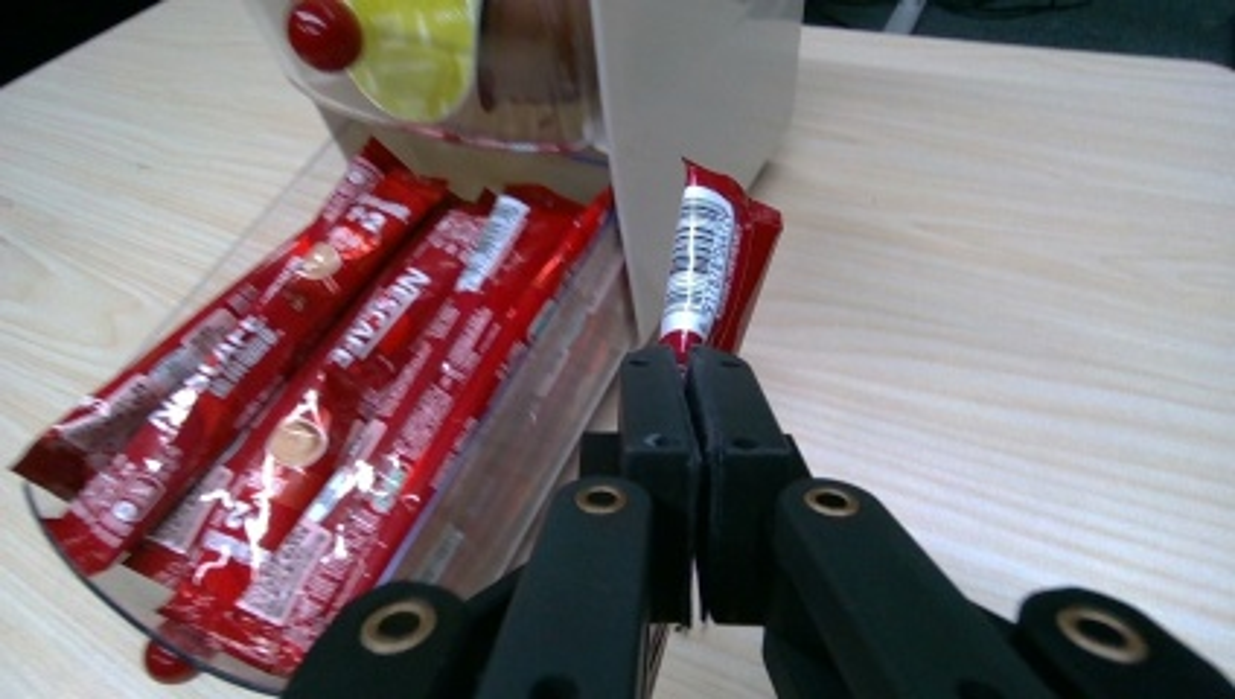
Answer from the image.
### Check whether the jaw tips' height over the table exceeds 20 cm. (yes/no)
No

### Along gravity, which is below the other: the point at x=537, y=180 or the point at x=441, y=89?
The point at x=537, y=180

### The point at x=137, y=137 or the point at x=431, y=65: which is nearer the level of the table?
The point at x=137, y=137

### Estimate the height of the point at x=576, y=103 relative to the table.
11.3 cm

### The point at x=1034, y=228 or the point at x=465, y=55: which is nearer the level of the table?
The point at x=1034, y=228

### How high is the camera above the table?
20.1 cm

